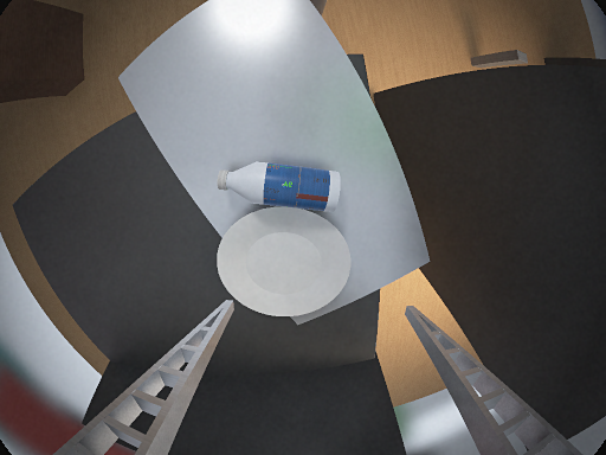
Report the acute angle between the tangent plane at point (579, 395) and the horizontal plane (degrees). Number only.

90

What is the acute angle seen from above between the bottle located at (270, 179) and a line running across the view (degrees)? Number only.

8

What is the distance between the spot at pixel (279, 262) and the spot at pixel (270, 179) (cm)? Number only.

18.0

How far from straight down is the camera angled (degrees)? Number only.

26

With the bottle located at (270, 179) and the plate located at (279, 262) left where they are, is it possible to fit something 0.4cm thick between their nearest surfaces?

yep

